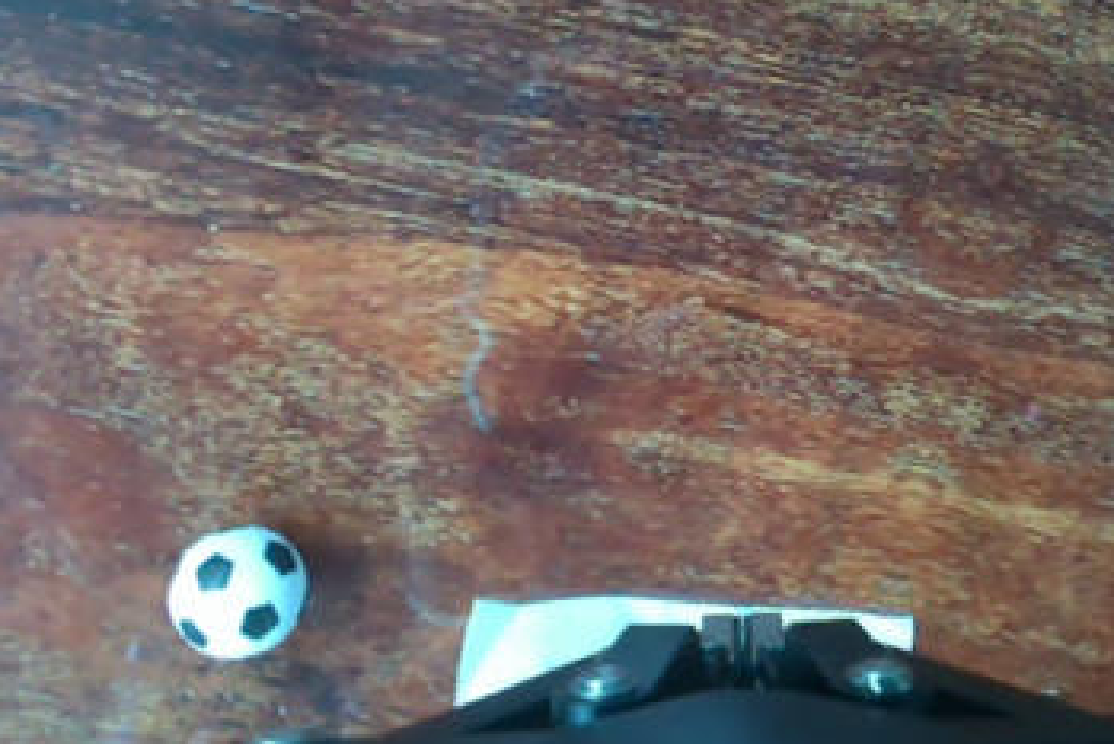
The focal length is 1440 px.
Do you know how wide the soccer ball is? 3.3 cm
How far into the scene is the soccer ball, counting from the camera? 38.5 cm
